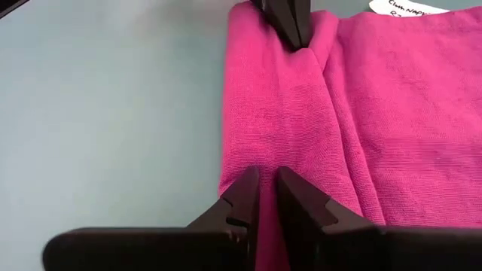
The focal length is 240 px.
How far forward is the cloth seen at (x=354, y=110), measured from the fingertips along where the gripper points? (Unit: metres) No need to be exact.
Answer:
Approximately 0.03 metres.
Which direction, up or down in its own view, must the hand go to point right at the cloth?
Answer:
Up.
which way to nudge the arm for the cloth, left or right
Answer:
Right.
